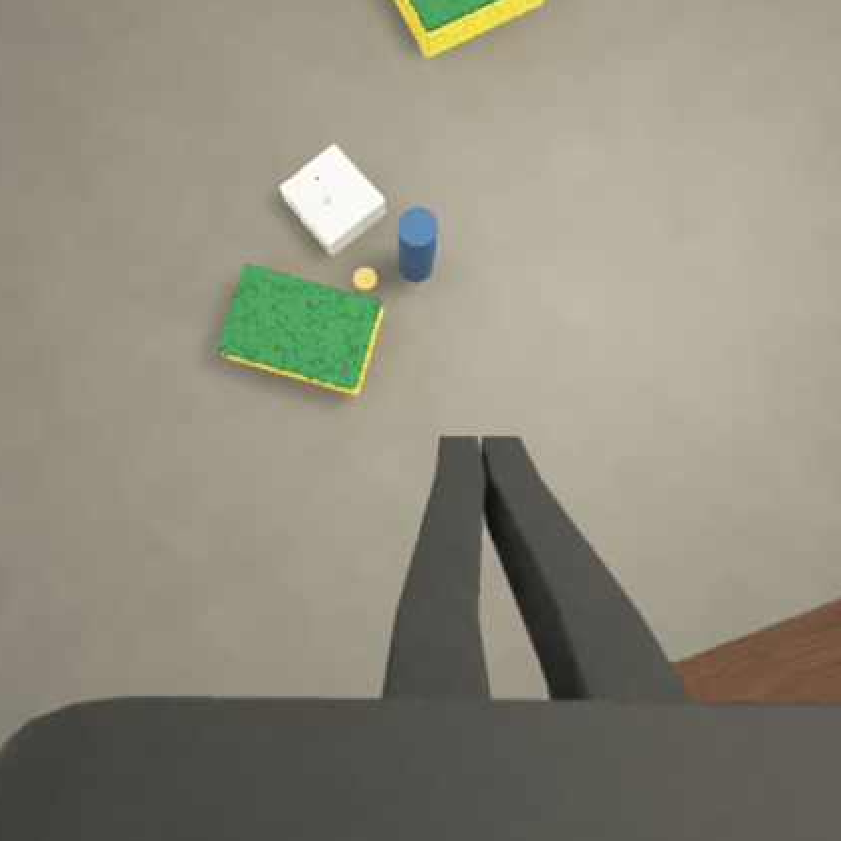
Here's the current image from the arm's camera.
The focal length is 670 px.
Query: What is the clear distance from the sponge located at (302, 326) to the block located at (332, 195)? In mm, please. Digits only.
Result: 32
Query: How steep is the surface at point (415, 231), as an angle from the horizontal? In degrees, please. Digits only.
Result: 1
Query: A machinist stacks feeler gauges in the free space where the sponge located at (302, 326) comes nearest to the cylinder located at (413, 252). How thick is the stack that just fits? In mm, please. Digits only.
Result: 32
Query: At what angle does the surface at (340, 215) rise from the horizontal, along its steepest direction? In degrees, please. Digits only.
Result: 1
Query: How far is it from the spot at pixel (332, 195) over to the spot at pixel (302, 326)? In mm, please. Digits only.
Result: 108
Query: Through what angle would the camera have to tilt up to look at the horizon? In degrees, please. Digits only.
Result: 84
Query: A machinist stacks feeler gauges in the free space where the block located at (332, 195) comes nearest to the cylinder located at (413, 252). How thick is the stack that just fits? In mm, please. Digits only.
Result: 35
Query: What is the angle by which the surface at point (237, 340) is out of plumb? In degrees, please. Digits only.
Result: 90
